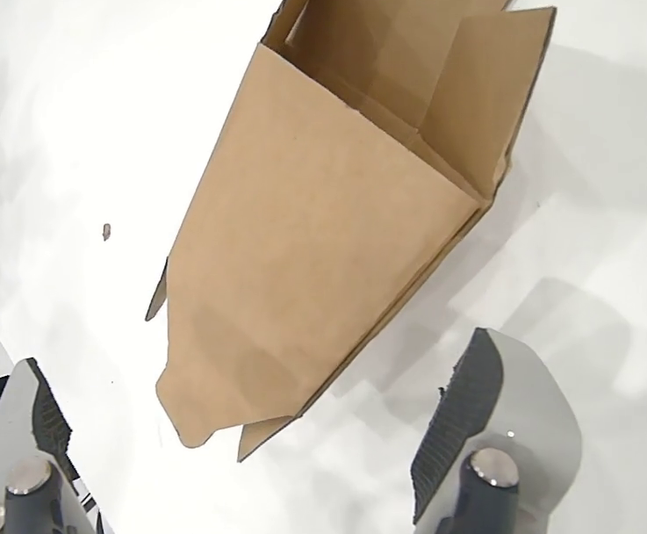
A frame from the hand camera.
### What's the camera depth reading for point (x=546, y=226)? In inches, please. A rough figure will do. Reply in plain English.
6 inches from the camera.

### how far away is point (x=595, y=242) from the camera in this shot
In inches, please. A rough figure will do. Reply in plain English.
Estimated at 5 inches.

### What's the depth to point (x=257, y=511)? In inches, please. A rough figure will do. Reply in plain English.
That's 9 inches.

